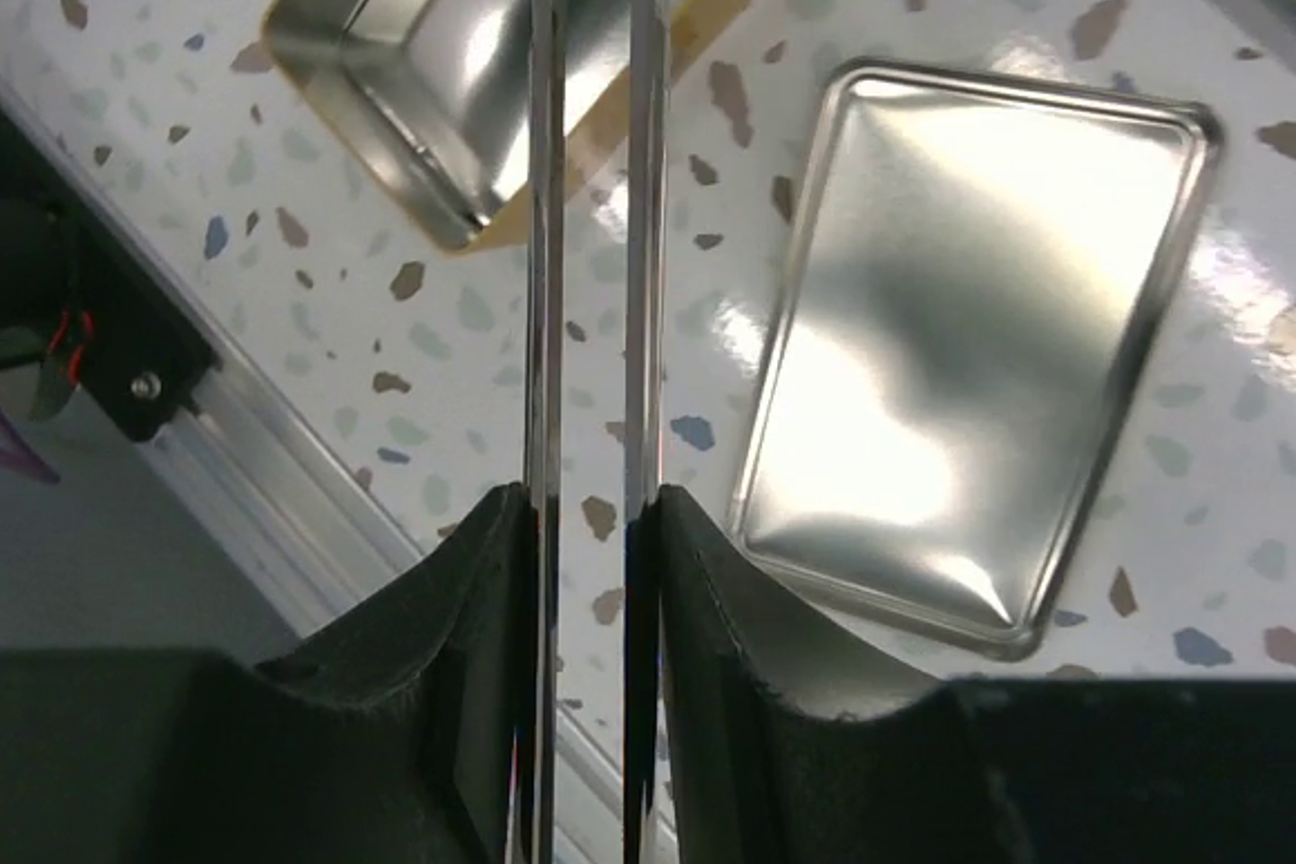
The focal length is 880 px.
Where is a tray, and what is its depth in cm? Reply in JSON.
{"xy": [995, 228], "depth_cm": 29.0}
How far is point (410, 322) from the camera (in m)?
0.377
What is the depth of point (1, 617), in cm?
51.4
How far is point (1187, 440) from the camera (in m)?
0.286
